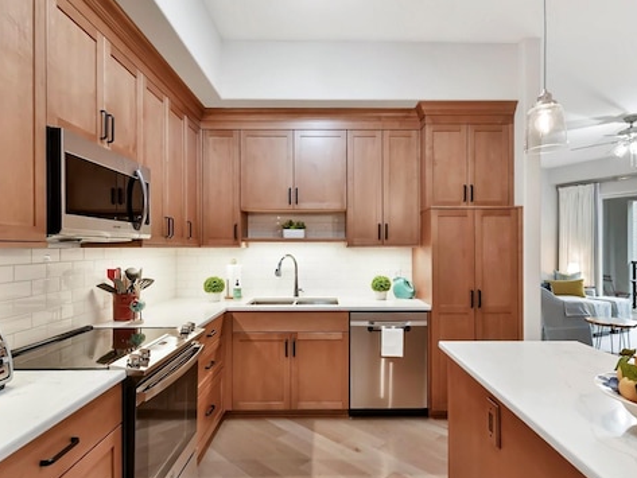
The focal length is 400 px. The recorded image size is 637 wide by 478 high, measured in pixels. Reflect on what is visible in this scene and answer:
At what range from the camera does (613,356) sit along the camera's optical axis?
162cm

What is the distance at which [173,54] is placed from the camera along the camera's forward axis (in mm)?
2512

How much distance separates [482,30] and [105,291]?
3.21 metres

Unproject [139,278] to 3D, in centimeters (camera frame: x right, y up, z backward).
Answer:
(-115, -25, -263)

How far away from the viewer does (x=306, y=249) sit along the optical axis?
376cm

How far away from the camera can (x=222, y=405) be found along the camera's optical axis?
122 inches

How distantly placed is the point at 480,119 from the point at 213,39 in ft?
7.06

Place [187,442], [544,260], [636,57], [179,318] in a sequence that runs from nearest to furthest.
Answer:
[187,442]
[179,318]
[636,57]
[544,260]

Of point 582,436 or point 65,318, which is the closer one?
point 582,436

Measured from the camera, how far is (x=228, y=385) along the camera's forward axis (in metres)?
3.13

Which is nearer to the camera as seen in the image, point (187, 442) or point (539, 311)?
point (187, 442)

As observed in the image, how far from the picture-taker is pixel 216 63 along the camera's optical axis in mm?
3078

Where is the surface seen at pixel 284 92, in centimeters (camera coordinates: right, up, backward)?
(-26, 116, -324)

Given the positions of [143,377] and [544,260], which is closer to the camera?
[143,377]

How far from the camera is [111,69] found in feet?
6.76

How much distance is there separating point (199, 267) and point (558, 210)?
6.67 m

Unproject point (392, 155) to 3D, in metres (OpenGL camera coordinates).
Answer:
(0.64, 0.71, -3.45)

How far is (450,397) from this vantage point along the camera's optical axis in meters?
1.87

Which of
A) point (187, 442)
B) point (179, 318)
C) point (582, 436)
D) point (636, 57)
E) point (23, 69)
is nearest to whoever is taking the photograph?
point (582, 436)

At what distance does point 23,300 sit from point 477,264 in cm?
292

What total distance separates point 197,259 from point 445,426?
2.51 metres

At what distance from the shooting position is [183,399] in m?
2.04

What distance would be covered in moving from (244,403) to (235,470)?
72 centimetres
